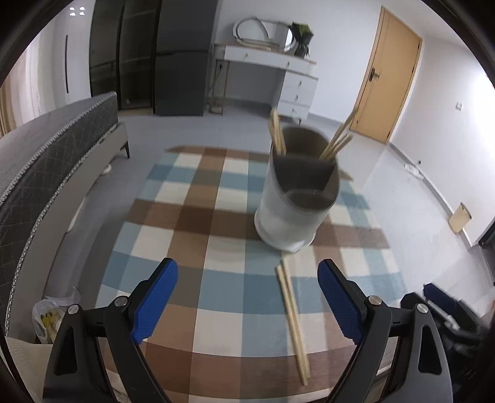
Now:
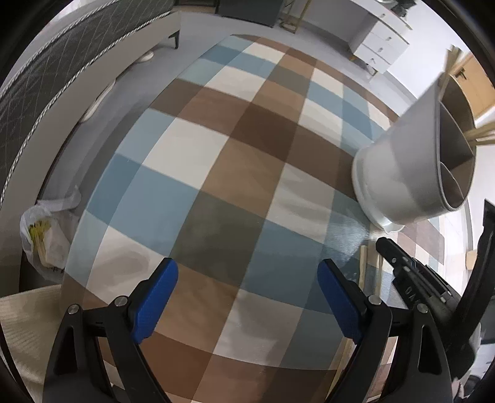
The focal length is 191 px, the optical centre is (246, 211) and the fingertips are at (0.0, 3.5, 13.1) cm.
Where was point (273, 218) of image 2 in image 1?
[207, 267]
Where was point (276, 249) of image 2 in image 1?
[213, 283]
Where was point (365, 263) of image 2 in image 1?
[285, 276]
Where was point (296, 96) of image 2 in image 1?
[211, 189]
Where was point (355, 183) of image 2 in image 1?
[258, 230]
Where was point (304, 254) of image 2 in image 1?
[232, 282]
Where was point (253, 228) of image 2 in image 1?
[197, 275]
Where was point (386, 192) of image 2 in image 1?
[272, 227]
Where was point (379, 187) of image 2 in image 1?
[268, 225]
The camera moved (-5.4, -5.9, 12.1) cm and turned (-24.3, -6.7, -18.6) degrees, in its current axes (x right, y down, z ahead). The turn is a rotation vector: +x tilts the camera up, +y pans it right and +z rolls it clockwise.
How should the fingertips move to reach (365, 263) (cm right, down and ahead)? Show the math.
Same point in image 1: (285, 276)
Lens distortion: too large to triangulate
Depth by eye ≈ 17.5 cm
Right of the camera ≈ 13.1 cm
Down from the camera ≈ 5.7 cm
Offset = (right, down, depth) - fingertips = (13.1, 5.7, 17.5) - (0.0, 3.5, 13.1) = (13.1, 2.2, 4.4) cm
Between the fingers? no
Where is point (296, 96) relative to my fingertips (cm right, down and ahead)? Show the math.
Same point in image 1: (211, 189)
Lens distortion: too large to triangulate
Depth by eye ≈ 22.3 cm
Right of the camera ≈ 6.8 cm
Down from the camera ≈ -15.8 cm
Offset = (right, down, depth) - fingertips = (6.8, -15.8, 22.3) - (0.0, 3.5, 13.1) = (6.8, -19.3, 9.2) cm
Between the fingers? no
